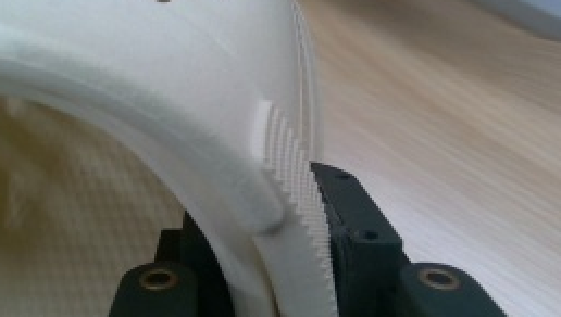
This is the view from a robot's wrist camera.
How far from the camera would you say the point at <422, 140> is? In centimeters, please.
It's about 20.8 centimeters away.
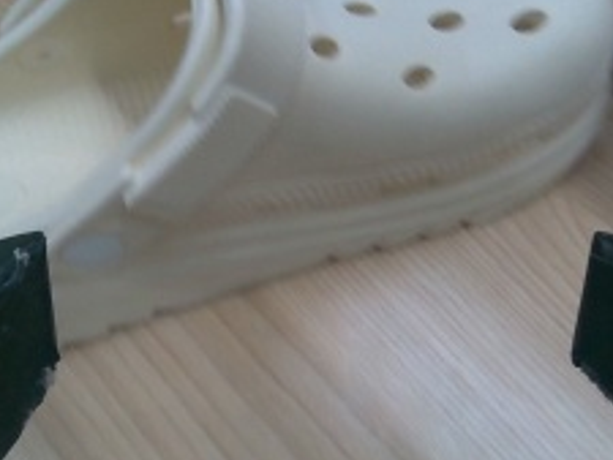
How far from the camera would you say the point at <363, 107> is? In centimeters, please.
It's about 16.6 centimeters away.
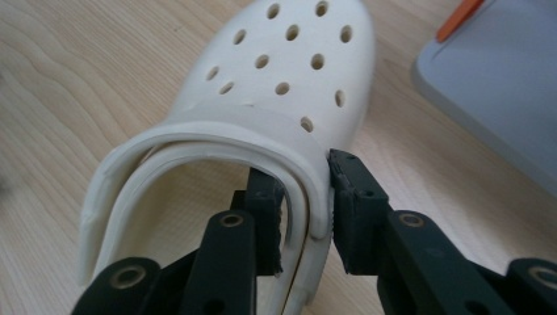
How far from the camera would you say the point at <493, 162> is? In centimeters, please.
It's about 17.6 centimeters away.
